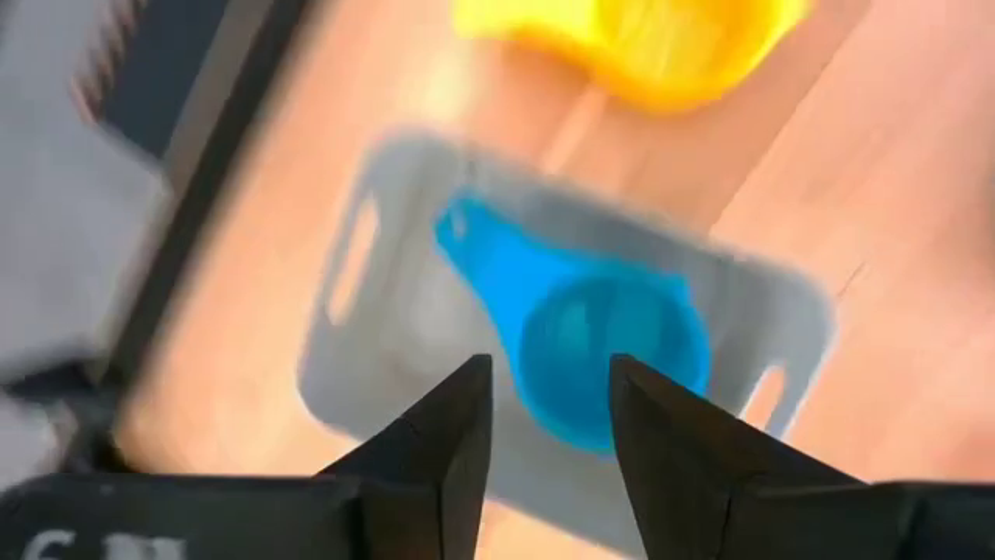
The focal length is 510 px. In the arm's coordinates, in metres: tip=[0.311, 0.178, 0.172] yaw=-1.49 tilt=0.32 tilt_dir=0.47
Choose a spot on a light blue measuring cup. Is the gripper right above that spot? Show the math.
Light blue measuring cup: pixel (582, 308)
Spot straight below the gripper: (559, 313)
Offset right in the image ≈ 0.010 m
Offset up in the image ≈ 0.002 m
Image right, in the arm's axes = (cos(yaw), sin(yaw)) = (cos(-1.49), sin(-1.49)) = (0.081, -0.997)
Image up, in the arm's axes = (-sin(yaw), cos(yaw)) = (0.997, 0.081)
Move = offset right * image right + offset up * image up = 0.010 * (0.081, -0.997) + 0.002 * (0.997, 0.081) = (0.003, -0.010) m
Goal = tip + move = (0.311, 0.178) + (0.003, -0.010) = (0.314, 0.168) m
Distance to move = sqrt(0.003^2 + (-0.010)^2) = 0.010 m
Lined up (within 0.02 m)? 0.010 < 0.02, so yes
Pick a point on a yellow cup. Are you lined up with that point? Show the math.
Yellow cup: pixel (669, 52)
Spot straight below the gripper: (559, 313)
Offset right in the image ≈ 0.047 m
Offset up in the image ≈ 0.114 m
Image right, in the arm's axes = (cos(yaw), sin(yaw)) = (cos(-1.49), sin(-1.49)) = (0.081, -0.997)
Image up, in the arm's axes = (-sin(yaw), cos(yaw)) = (0.997, 0.081)
Move = offset right * image right + offset up * image up = 0.047 * (0.081, -0.997) + 0.114 * (0.997, 0.081) = (0.117, -0.038) m
Goal = tip + move = (0.311, 0.178) + (0.117, -0.038) = (0.428, 0.140) m
Distance to move = sqrt(0.117^2 + (-0.038)^2) = 0.123 m
Lined up (within 0.02 m)? 0.123 >= 0.02, so no
